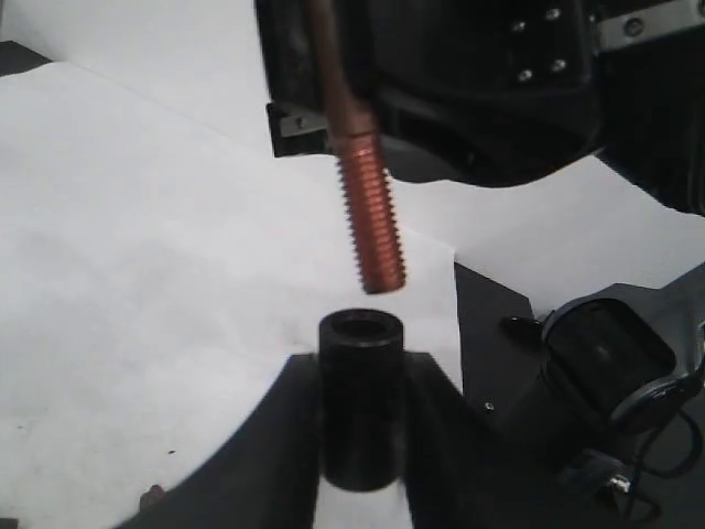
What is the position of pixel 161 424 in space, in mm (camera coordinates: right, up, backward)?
(-124, -119, -353)

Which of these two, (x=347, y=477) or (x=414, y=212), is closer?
(x=347, y=477)

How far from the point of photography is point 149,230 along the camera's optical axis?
50.6cm

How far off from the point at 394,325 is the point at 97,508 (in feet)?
0.890

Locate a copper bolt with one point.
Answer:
[369, 220]

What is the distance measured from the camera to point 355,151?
0.106m

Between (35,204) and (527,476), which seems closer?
(527,476)

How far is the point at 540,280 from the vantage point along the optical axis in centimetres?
70.2

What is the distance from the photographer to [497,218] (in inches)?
26.66

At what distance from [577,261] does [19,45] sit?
0.776 metres

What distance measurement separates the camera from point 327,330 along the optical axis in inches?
4.21

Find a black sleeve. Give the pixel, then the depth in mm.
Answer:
(362, 398), 102 mm

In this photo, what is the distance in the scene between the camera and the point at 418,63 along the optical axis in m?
0.110

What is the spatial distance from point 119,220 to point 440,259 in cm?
37.7

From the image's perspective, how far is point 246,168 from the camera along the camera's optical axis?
681 millimetres

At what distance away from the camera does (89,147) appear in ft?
1.891

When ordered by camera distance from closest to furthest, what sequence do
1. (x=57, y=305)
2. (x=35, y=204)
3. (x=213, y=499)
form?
(x=213, y=499) → (x=57, y=305) → (x=35, y=204)

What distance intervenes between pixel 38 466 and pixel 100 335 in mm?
104

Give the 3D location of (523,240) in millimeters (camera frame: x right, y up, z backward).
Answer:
(213, 0, -682)
